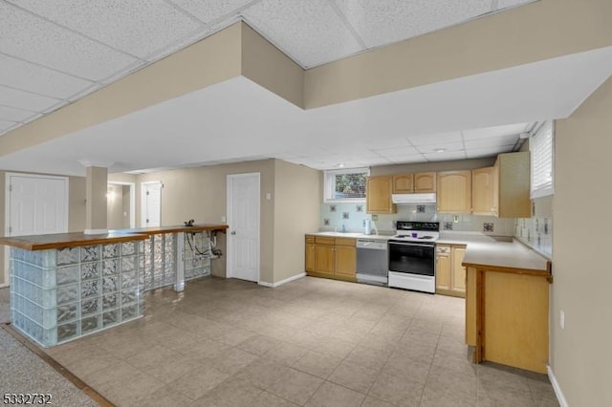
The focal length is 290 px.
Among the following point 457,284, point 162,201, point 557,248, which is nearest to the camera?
point 557,248

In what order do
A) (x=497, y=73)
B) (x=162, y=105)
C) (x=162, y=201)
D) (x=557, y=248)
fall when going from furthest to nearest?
(x=162, y=201), (x=557, y=248), (x=162, y=105), (x=497, y=73)

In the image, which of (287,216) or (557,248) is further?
(287,216)

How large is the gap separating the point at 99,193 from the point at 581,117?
5.35 m

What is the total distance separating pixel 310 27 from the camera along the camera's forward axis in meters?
1.50

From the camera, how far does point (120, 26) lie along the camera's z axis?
1440 millimetres

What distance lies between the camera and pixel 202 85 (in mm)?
1613

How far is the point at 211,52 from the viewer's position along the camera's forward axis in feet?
5.11

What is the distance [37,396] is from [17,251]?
2.07 m

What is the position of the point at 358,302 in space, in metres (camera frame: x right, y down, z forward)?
(0.79, 1.50, 4.36)

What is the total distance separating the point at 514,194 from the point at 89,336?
5.05 meters

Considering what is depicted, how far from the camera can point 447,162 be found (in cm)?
511

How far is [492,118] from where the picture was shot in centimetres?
219

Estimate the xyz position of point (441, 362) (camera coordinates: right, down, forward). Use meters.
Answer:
(1.27, 1.49, 2.69)

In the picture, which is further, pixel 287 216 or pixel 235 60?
pixel 287 216

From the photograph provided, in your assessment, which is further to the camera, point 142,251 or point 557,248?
point 142,251

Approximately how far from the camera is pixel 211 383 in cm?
235

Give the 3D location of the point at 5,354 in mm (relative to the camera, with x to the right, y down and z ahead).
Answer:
(-2881, 1452, 2754)

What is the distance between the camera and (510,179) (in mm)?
3326

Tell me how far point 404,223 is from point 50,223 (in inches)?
271

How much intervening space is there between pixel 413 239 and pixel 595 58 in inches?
153

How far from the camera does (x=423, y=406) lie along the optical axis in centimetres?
210

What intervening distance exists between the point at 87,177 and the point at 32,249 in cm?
176
